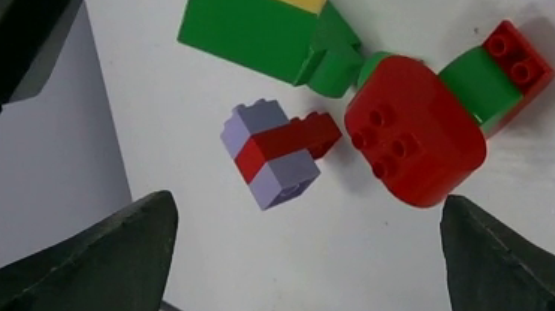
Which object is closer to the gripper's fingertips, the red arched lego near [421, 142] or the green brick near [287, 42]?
green brick

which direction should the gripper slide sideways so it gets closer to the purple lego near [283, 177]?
left

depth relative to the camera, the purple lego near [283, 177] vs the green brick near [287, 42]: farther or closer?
farther

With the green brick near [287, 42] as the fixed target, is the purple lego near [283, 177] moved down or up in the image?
up

